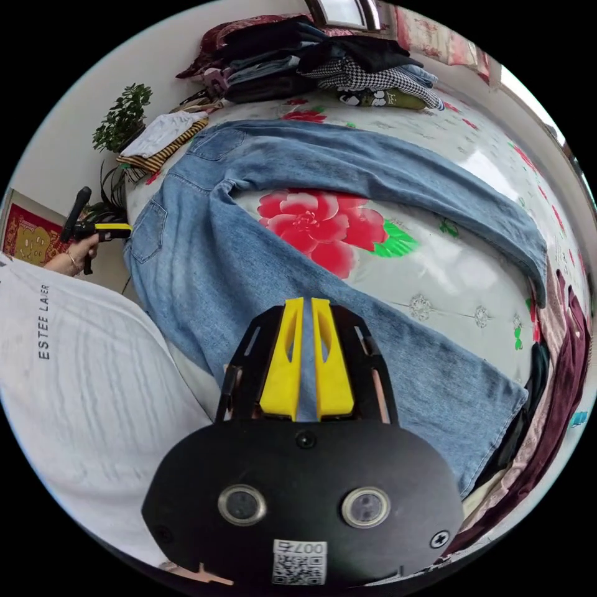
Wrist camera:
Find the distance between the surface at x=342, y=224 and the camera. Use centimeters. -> Close to 20.8cm.
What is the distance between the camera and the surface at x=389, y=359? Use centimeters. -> About 17.1cm.
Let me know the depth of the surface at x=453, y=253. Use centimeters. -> About 17.8cm from the camera.
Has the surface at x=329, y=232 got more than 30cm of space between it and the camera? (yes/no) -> No
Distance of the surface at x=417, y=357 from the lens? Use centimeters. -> It's 16.5cm away.
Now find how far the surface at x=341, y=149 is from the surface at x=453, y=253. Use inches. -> Around 9.8in, point to point.
